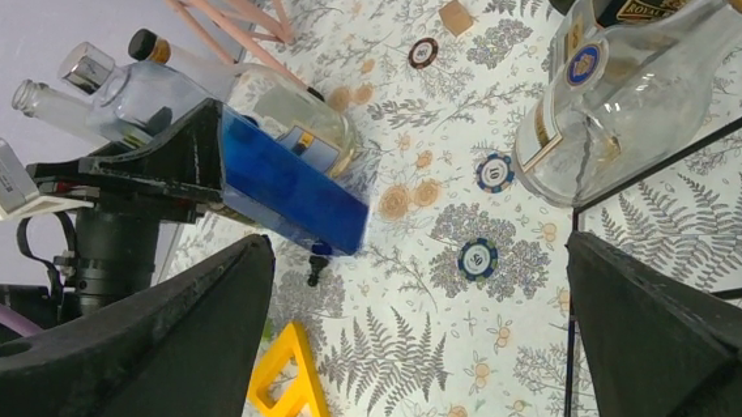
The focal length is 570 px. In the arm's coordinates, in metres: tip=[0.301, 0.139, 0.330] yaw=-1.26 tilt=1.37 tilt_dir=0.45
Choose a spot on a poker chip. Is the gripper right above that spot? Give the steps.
Poker chip: pixel (480, 251)
Spot straight below the gripper: (690, 369)
Offset right in the image ≈ -0.157 m
Offset up in the image ≈ 0.115 m
Image right, in the arm's axes = (cos(yaw), sin(yaw)) = (cos(-1.26), sin(-1.26)) = (0.306, -0.952)
Image up, in the arm's axes = (-sin(yaw), cos(yaw)) = (0.952, 0.306)
Move = offset right × image right + offset up × image up = -0.157 × (0.306, -0.952) + 0.115 × (0.952, 0.306) = (0.061, 0.185) m
Target = tip + move = (0.301, 0.139) + (0.061, 0.185) = (0.362, 0.324) m
Length of the move = √(0.061² + 0.185²) = 0.195 m
Lined up (within 0.02 m)? 0.195 ≥ 0.02, so no
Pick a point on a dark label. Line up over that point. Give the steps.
Dark label: pixel (626, 4)
Spot straight below the gripper: (690, 369)
Offset right in the image ≈ 0.031 m (measured in the arm's xy plane; from this camera angle, the point appears left of the landing spot)
Offset up in the image ≈ 0.208 m
Image right, in the arm's axes = (cos(yaw), sin(yaw)) = (cos(-1.26), sin(-1.26)) = (0.306, -0.952)
Image up, in the arm's axes = (-sin(yaw), cos(yaw)) = (0.952, 0.306)
Move = offset right × image right + offset up × image up = 0.031 × (0.306, -0.952) + 0.208 × (0.952, 0.306) = (0.208, 0.034) m
Target = tip + move = (0.301, 0.139) + (0.208, 0.034) = (0.509, 0.173) m
Length of the move = √(0.208² + 0.034²) = 0.211 m
Already lined up (within 0.02 m)? 0.211 ≥ 0.02, so no
